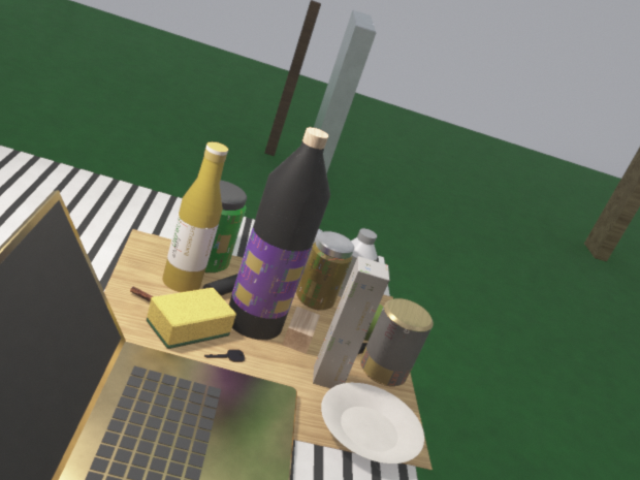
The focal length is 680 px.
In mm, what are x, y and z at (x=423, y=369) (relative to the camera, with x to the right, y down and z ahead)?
(363, 452, 2381)

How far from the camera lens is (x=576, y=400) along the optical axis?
8.270ft

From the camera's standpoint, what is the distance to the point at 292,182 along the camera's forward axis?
2.886 feet

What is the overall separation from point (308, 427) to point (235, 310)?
20.9 centimetres

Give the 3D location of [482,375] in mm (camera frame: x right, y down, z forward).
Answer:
(589, 490, 2465)

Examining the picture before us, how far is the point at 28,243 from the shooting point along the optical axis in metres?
0.697

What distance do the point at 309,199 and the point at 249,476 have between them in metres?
0.347

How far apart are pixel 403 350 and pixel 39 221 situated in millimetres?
505

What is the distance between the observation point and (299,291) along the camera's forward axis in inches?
43.34

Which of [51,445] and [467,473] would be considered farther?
[467,473]

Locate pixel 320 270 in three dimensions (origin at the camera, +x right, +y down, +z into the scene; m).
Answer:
(0.001, 0.049, 1.064)

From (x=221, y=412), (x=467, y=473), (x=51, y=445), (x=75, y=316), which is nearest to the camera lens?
(x=51, y=445)

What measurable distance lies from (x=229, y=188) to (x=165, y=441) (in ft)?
1.471

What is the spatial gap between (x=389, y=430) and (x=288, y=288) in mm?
236

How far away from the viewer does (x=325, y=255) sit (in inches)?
41.58

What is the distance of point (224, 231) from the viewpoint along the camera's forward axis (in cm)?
105.6

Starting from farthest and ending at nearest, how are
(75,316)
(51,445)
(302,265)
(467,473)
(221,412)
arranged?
(467,473), (302,265), (221,412), (75,316), (51,445)

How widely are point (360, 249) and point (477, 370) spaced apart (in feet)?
4.988

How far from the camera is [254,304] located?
95.6cm

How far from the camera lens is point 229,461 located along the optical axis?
2.480 ft

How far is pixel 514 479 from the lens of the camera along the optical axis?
2.032 meters

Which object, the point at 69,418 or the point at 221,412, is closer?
the point at 69,418

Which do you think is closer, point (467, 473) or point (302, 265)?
point (302, 265)
